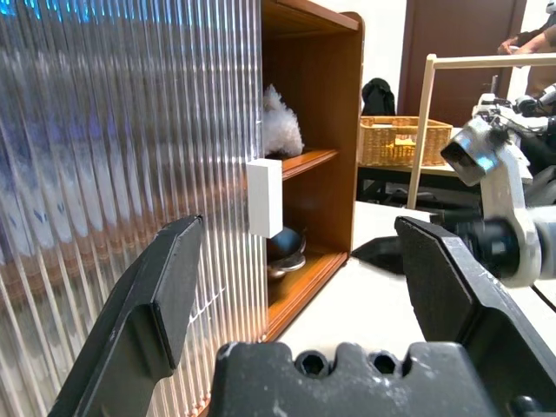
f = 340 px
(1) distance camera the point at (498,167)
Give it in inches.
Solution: 10.3 in
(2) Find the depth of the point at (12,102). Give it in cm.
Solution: 13.1 cm
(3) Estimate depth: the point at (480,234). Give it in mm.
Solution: 267 mm
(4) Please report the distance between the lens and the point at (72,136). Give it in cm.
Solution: 15.2 cm
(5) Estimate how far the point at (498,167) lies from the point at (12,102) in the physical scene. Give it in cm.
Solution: 30.2 cm
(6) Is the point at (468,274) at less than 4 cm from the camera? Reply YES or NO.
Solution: NO
